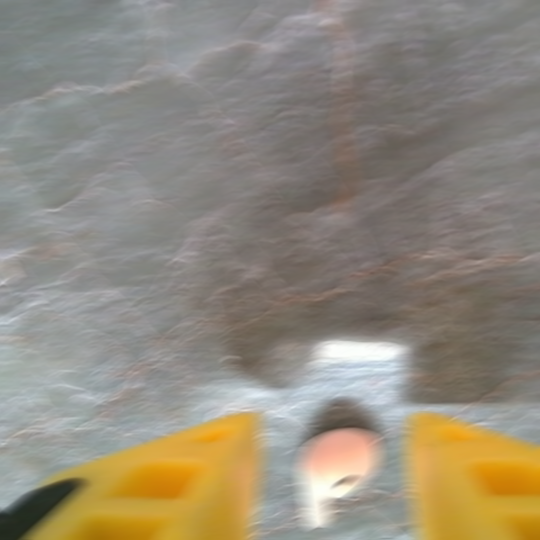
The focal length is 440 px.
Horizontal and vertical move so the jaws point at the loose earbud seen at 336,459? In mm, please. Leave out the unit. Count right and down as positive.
(1, 11)
